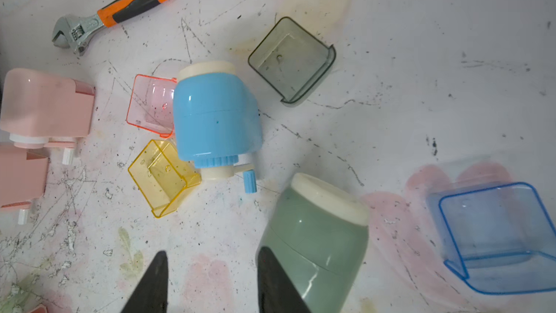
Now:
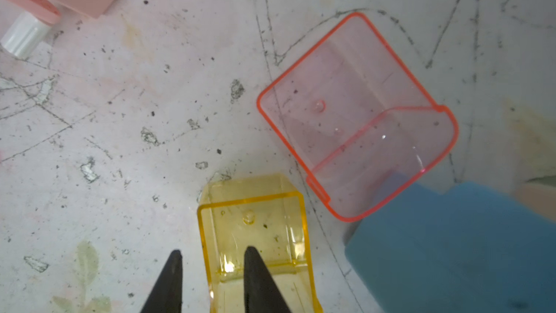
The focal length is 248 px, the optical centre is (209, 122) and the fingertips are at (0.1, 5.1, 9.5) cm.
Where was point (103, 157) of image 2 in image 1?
[110, 185]
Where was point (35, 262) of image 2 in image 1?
[107, 251]
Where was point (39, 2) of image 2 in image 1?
[65, 142]
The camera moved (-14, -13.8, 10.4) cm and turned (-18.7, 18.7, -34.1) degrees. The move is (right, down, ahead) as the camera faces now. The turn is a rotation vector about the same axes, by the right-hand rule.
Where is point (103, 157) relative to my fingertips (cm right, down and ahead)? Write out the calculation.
In image 1: (110, 185)
Lens distortion: small
Corrected for the turn = (110, 185) rotated by (18.7, -18.7, 34.1) degrees = (1, 1)
Disparity in y = 1 - 157 = -156 px
Pixels from centre = 1 - 122 = -121 px
Depth = (focal length · move down - pixels from centre · move ahead) / disparity = (248 · (-13.8) - (-121) · 10.4) / (-156) = (-3422.4 - (-1258.4)) / (-156) = -2164 / (-156) = 13.9 cm
Right of the camera = (x - centre x) · depth / focal length = (103 - 209) · 13.9 / 248 = -5.9 cm
Down from the camera = (y - centre y) · depth / focal length = (157 - 122) · 13.9 / 248 = 2.0 cm
From the fingertips = (right, down, depth) - fingertips = (-5.9, 2.0, 13.9) - (0.1, 5.1, 9.5) = (-6.0, -3.1, 4.4) cm
Between the fingers? no
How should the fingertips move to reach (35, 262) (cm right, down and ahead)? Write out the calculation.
In image 1: (107, 251)
Lens distortion: small
Corrected for the turn = (107, 251) rotated by (18.7, -18.7, 34.1) degrees = (-35, 68)
Disparity in y = 68 - 262 = -194 px
Pixels from centre = 68 - 122 = -54 px
Depth = (focal length · move down - pixels from centre · move ahead) / disparity = (248 · (-13.8) - (-54) · 10.4) / (-194) = (-3422.4 - (-561.6)) / (-194) = -2860.8 / (-194) = 14.7 cm
Right of the camera ≈ -10.3 cm
Down from the camera ≈ 7.8 cm
From the fingertips = (right, down, depth) - fingertips = (-10.3, 7.8, 14.7) - (0.1, 5.1, 9.5) = (-10.4, 2.7, 5.2) cm
Between the fingers? no
